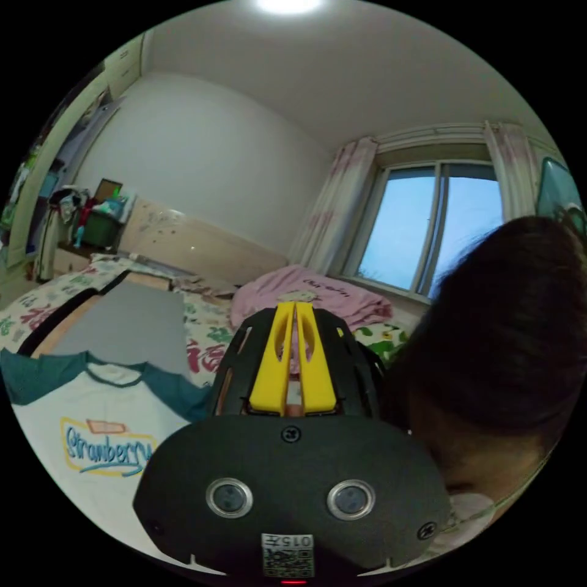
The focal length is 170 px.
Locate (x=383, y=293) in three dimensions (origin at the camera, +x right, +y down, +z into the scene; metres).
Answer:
(0.749, -0.049, 1.360)

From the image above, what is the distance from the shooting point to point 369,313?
836 millimetres

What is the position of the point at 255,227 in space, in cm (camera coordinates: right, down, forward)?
(-46.0, -82.8, 187.4)

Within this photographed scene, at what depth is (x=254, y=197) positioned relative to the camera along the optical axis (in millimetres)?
1734

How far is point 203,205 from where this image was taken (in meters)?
1.50

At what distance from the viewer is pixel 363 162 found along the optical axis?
1.45 metres

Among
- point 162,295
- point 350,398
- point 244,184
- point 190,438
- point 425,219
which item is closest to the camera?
point 190,438

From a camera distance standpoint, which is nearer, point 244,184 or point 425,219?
point 425,219

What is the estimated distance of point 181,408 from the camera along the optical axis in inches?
11.21

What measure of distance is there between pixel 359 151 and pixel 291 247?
1.52 m

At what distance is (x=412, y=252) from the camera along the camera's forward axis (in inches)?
51.02

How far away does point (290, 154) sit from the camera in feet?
5.64

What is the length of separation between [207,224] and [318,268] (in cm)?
124.2

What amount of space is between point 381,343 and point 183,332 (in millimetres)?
820

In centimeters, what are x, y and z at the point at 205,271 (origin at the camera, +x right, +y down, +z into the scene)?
(-95.8, -28.8, 166.8)

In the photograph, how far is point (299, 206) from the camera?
2.04 meters

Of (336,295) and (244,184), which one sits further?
(244,184)

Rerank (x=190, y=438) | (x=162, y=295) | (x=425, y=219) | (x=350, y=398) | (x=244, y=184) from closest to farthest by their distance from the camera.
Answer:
(x=190, y=438) → (x=350, y=398) → (x=162, y=295) → (x=425, y=219) → (x=244, y=184)

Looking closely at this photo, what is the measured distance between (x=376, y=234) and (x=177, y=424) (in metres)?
2.04

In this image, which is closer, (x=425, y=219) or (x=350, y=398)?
(x=350, y=398)

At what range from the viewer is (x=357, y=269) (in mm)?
1739

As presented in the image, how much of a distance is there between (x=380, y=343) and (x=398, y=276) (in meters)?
1.00

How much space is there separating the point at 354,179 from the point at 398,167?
2.217 feet
